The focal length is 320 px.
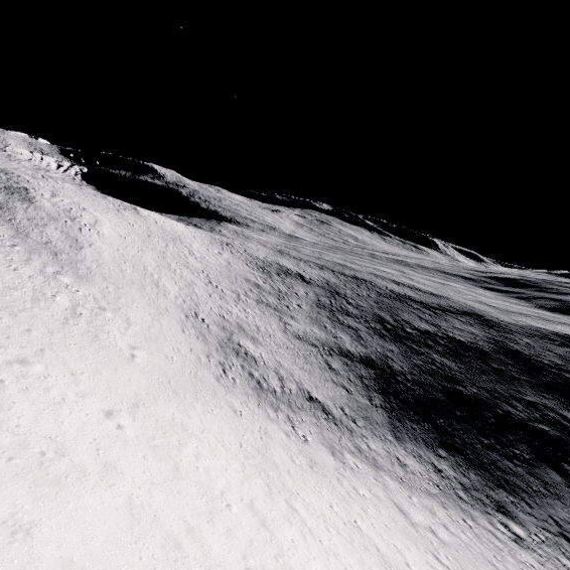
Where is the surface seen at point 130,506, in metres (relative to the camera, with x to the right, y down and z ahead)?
(-5.24, 7.49, 11.10)

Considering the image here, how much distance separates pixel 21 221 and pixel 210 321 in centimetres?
2029

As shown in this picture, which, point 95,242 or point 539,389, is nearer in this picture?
point 95,242

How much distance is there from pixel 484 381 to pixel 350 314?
876 inches

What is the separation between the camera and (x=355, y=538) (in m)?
17.2

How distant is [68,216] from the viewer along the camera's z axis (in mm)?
36666

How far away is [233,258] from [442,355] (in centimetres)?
4135

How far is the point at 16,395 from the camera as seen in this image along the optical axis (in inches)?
530

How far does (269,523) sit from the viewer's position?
14.7 metres

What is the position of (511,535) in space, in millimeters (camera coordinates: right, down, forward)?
(16630, 18408, 24055)

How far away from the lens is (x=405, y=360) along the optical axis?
47.9 metres

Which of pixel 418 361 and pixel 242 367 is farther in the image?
pixel 418 361

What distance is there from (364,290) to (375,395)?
130 ft

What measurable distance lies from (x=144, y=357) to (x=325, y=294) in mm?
45048

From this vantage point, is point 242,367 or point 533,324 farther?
point 533,324

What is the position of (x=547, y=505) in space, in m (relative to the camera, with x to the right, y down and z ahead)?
(22.26, 18.67, 27.68)

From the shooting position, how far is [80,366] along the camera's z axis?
18.6m

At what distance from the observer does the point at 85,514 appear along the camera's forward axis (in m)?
9.75

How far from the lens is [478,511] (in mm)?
25829

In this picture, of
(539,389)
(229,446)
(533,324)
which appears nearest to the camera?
(229,446)

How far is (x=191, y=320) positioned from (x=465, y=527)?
28.7 meters

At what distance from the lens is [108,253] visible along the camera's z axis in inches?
1383

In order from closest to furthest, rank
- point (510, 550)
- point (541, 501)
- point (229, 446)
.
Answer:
point (229, 446), point (510, 550), point (541, 501)
